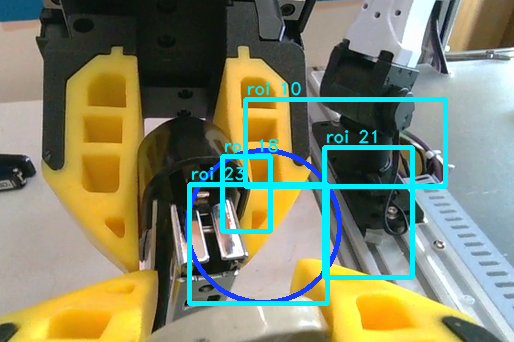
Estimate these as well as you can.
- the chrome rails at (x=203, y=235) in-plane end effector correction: 5 millimeters left, 21 millimeters up.
